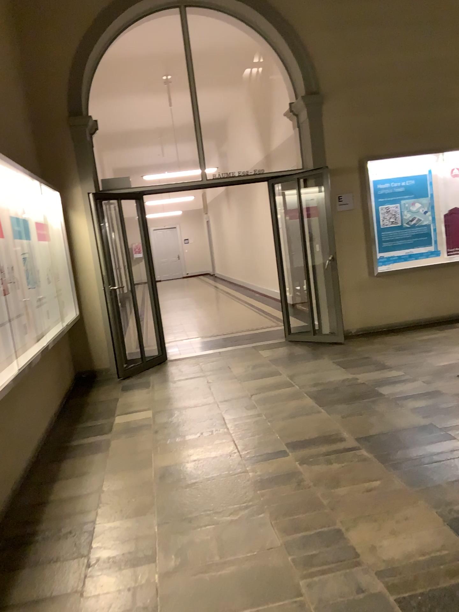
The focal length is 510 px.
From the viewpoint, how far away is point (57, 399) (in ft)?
15.4

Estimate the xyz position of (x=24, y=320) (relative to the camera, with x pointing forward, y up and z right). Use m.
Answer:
(3.75, -0.16, -1.51)

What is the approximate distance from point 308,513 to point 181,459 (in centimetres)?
111

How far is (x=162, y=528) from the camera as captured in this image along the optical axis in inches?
103

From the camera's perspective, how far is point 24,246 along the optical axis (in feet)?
12.9

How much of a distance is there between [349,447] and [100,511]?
1.57 meters

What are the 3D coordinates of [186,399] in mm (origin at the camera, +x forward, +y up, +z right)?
(4664, -919, -386)

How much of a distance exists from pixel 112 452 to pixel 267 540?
5.37 feet

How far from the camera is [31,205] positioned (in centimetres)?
424

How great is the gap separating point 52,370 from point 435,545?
337 centimetres

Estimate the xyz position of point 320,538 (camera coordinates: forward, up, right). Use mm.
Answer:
(2363, -1111, 428)

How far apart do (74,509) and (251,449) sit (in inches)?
46.2

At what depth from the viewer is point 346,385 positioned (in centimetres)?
452

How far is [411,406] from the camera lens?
3818 mm

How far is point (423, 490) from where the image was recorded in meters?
2.66

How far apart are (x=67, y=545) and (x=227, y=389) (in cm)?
239

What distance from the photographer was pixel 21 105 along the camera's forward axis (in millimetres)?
4676

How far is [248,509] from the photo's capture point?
8.81ft
